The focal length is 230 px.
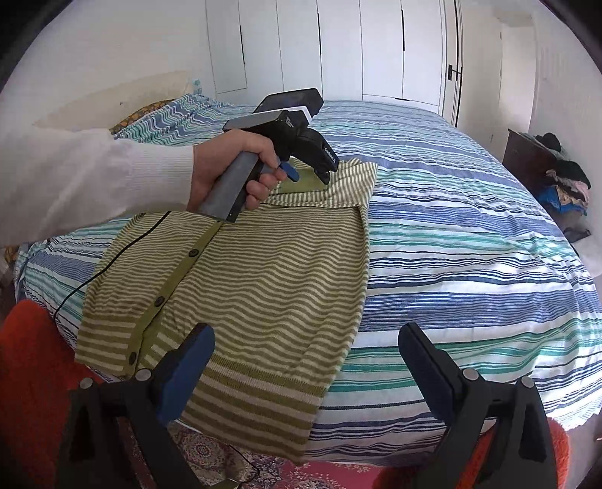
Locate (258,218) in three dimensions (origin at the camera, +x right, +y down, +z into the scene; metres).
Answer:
(-0.066, -0.040, 0.356)

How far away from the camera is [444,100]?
72.28 inches

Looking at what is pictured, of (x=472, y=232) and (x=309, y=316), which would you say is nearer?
(x=309, y=316)

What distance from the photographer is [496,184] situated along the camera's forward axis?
0.42m

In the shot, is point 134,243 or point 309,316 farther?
point 134,243

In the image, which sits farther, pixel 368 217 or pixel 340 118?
pixel 340 118

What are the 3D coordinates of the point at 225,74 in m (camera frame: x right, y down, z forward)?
(-0.810, -1.833, 1.917)

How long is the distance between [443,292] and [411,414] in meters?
0.14

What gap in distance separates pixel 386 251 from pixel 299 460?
0.25 metres

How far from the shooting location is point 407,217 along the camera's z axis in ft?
1.11

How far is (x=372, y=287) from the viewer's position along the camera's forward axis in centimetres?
23.9

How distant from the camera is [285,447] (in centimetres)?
13.0

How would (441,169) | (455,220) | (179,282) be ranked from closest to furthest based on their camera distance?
1. (179,282)
2. (455,220)
3. (441,169)

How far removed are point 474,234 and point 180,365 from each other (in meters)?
0.39

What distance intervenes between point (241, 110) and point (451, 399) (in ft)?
5.41

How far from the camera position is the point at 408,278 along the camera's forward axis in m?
0.24

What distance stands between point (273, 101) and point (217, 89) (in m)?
2.54

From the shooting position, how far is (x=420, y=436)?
11.4 centimetres

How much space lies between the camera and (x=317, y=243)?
0.30m

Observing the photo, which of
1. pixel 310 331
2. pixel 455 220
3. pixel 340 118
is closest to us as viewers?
pixel 310 331

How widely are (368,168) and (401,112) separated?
987 mm

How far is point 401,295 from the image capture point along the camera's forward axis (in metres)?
0.22

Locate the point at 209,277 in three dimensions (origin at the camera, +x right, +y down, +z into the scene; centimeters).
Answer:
(-10.8, 3.8, 25.8)
